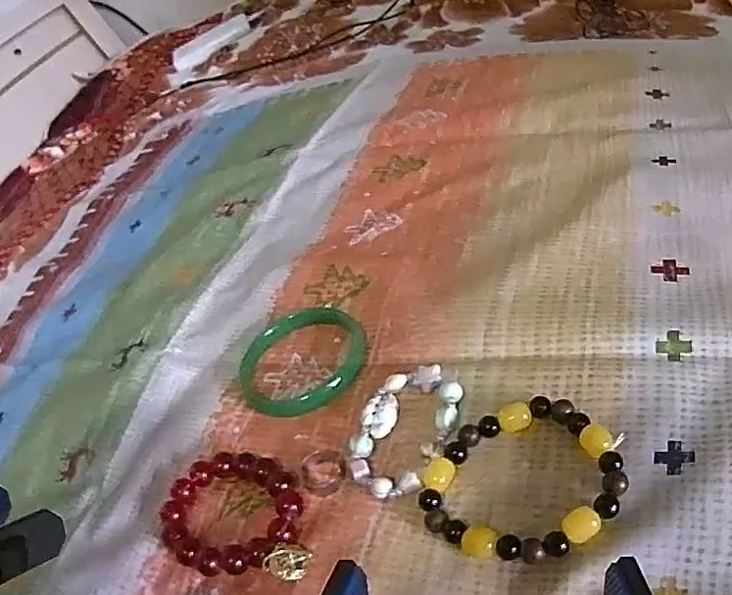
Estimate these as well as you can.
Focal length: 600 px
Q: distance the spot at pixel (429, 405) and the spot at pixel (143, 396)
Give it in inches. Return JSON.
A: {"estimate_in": 7.4}
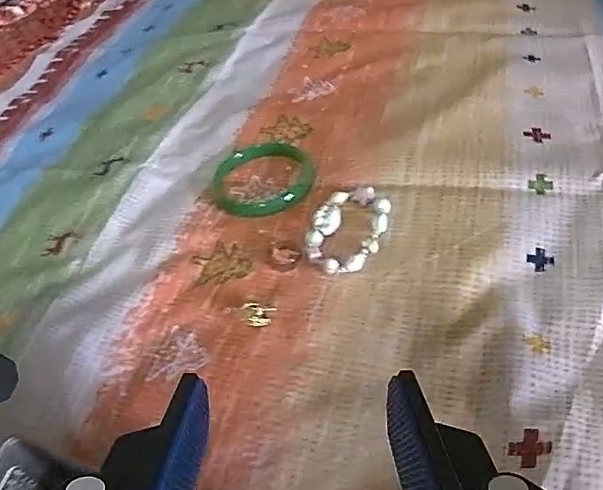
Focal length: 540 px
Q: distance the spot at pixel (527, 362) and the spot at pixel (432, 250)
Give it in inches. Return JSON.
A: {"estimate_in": 3.6}
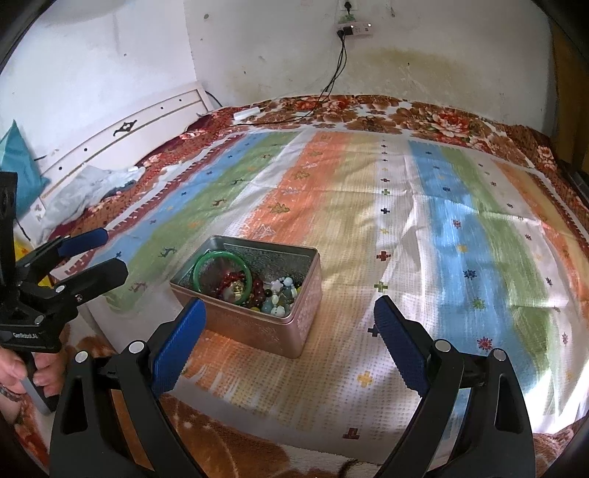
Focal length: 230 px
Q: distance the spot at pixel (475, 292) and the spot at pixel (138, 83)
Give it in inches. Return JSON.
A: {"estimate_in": 58.3}
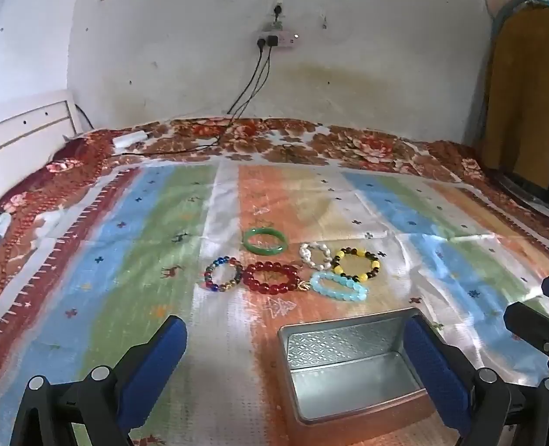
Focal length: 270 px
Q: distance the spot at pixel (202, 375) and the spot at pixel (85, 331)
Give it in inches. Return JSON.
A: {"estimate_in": 6.2}
